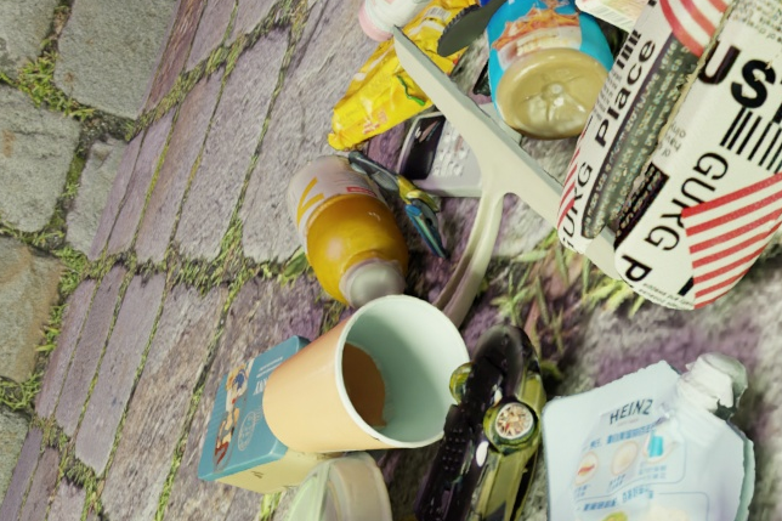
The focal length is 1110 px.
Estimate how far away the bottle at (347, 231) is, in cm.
77.8
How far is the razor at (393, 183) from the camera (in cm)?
74.3
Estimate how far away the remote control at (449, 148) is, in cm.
72.3
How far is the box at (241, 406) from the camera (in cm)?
79.0
